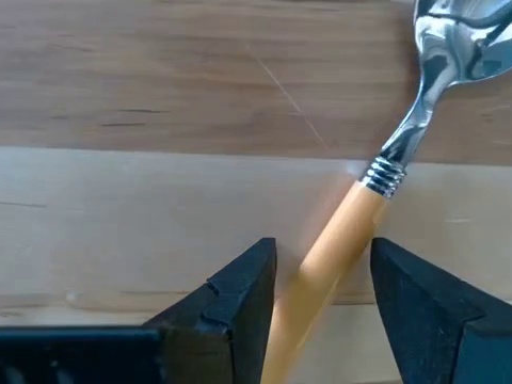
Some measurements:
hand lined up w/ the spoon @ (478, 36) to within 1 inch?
no
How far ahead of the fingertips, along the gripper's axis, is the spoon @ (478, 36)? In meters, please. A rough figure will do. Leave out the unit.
0.01
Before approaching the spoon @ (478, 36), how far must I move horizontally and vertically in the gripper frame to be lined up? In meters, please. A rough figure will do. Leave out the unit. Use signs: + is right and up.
(0.04, 0.06)
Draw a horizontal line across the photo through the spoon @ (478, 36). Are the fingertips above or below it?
below
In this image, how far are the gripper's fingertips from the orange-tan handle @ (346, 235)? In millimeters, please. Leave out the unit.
8
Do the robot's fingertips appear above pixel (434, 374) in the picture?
yes
